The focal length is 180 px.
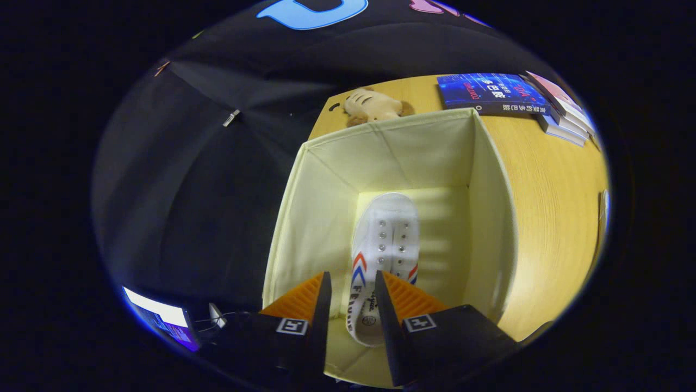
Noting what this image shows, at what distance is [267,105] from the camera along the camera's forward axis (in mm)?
674

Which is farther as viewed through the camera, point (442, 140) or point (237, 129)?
point (237, 129)

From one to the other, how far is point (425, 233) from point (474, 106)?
310mm

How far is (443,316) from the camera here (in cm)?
6.1

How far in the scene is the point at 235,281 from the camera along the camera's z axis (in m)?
0.610

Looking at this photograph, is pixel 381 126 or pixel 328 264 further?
pixel 328 264

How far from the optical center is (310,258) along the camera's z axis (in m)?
0.219

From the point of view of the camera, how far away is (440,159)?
0.628 feet

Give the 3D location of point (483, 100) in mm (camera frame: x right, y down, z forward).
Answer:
(262, -236, 223)

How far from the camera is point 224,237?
613 millimetres

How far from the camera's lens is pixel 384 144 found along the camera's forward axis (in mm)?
181

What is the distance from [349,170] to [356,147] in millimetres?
57

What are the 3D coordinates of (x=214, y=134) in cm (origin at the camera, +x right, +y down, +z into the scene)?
(-63.1, -36.1, 57.2)

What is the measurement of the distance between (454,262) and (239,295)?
2.894 ft

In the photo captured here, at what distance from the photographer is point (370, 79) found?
1.761ft

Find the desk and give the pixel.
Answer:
[549, 207]

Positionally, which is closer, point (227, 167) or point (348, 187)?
point (348, 187)

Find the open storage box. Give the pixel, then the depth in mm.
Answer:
[321, 218], 239 mm

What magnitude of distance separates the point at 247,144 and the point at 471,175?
885 millimetres
